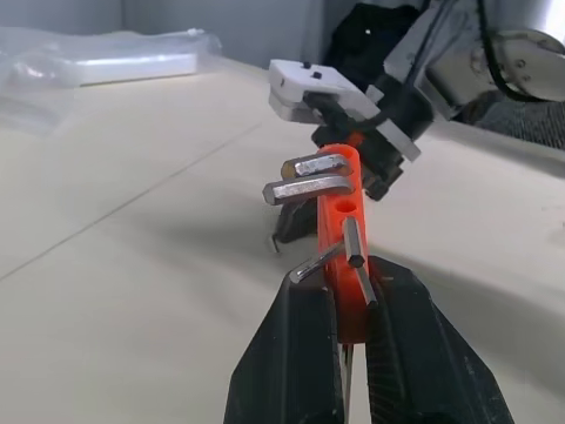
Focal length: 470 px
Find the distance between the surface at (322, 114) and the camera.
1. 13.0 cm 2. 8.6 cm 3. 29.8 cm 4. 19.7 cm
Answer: 3. 29.8 cm
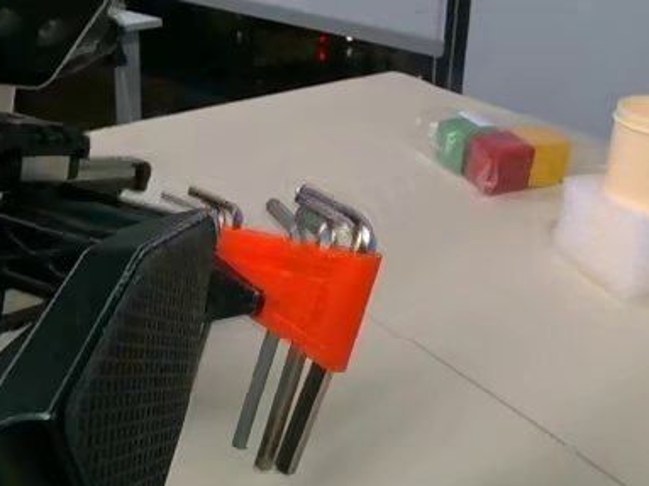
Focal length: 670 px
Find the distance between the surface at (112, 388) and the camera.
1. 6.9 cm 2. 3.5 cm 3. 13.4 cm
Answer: 1. 6.9 cm
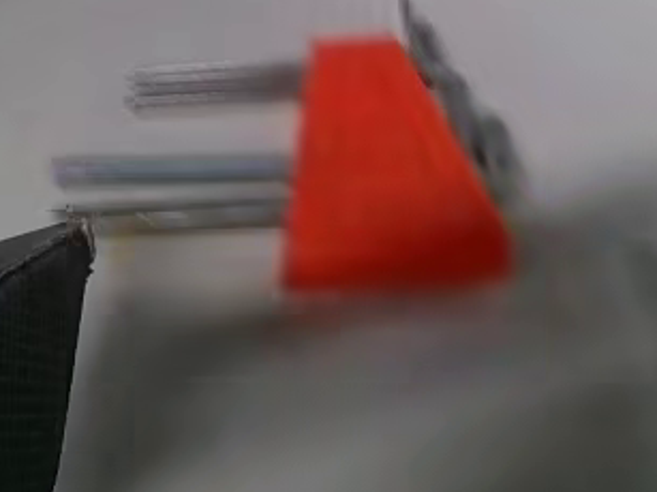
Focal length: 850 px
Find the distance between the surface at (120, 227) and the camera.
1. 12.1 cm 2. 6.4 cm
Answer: 1. 12.1 cm
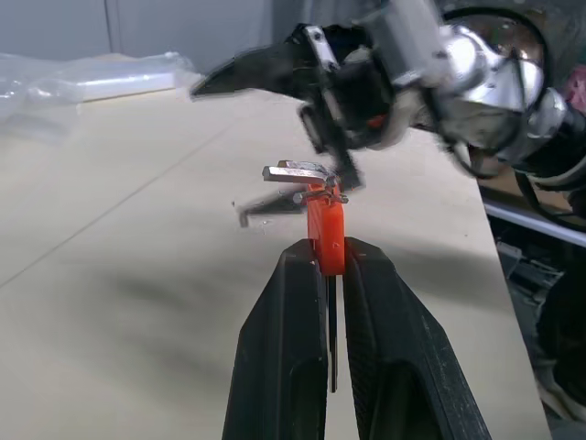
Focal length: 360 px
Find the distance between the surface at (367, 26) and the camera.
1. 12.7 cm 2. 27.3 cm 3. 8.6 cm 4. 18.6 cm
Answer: 4. 18.6 cm
